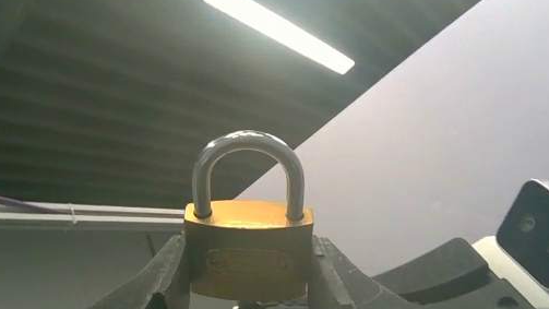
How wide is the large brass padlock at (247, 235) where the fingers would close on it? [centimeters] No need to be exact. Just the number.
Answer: 4
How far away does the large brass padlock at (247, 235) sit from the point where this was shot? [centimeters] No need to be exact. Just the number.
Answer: 13
